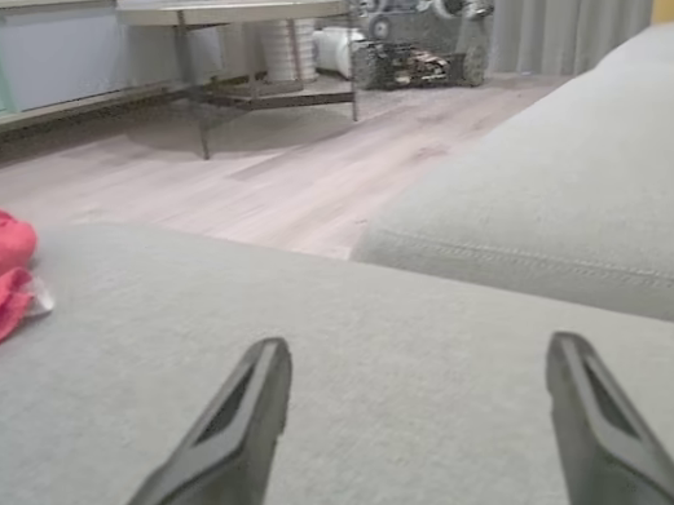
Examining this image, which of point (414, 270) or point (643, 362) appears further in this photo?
point (414, 270)

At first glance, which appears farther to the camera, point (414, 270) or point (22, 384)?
point (414, 270)

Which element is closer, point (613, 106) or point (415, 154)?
point (613, 106)

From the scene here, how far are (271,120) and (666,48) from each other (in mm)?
1587

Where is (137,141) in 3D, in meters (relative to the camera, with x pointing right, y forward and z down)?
(-0.736, 2.531, -0.410)

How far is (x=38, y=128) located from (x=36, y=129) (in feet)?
0.15

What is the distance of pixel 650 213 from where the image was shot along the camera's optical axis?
53.1cm

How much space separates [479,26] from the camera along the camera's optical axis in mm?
3315

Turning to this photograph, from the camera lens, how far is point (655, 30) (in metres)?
2.17

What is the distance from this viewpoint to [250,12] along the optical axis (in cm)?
213.3

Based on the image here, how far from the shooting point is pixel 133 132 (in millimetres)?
2667

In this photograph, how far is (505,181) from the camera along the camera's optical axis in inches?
24.84

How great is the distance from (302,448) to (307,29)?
3515mm

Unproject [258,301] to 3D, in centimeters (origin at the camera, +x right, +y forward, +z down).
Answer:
(-4.6, 38.5, 3.0)

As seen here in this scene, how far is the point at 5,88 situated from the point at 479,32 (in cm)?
218.4

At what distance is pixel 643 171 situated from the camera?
1.991ft

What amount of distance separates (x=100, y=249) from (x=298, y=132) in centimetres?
207.5

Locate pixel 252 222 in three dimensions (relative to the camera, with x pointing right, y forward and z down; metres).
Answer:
(-0.202, 1.611, -0.070)

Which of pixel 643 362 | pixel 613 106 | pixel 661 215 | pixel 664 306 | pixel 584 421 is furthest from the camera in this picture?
pixel 613 106

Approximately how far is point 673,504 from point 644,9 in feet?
12.28

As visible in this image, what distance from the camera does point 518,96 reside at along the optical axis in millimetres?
2993

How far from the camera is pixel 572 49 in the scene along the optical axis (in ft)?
11.39

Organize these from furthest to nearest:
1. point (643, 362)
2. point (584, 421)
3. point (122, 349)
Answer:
point (122, 349), point (643, 362), point (584, 421)
